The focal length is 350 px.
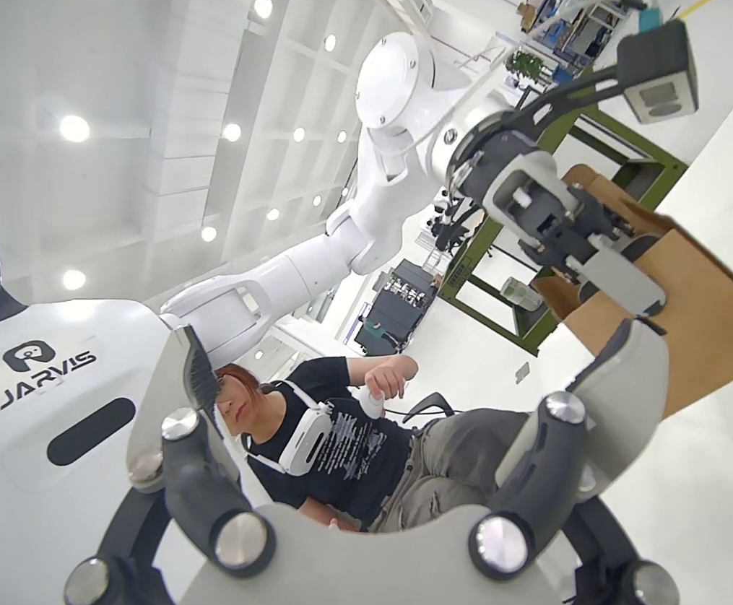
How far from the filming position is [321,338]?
531.2 centimetres

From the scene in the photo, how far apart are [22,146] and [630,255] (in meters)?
4.195

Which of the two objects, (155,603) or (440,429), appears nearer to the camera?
(155,603)

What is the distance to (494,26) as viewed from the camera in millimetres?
5075

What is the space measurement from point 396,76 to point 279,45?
5150 millimetres

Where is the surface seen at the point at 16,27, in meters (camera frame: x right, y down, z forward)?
(-2.622, -2.061, 2.410)

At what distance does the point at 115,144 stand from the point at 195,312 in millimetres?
4048

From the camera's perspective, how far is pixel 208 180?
14.402 feet

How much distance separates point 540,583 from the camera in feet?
0.173

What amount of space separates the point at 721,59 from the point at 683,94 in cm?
272.7

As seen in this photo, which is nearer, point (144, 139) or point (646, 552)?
point (646, 552)

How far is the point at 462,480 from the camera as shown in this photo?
0.675m

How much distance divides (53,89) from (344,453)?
12.746ft

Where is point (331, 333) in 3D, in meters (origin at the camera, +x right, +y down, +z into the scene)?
(-0.614, 0.515, 5.454)

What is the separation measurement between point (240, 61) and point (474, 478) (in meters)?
5.049

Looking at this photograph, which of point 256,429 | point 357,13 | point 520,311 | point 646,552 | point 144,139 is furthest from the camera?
point 357,13

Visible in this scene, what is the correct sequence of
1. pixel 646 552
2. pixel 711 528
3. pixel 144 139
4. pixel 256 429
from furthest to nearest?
pixel 144 139
pixel 256 429
pixel 646 552
pixel 711 528

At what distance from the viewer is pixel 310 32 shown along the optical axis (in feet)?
15.298

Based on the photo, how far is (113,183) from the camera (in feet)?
11.794

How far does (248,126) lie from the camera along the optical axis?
14.827 feet

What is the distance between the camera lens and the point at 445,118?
0.253 metres

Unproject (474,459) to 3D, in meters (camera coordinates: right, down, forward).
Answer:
(0.202, 0.306, 0.649)
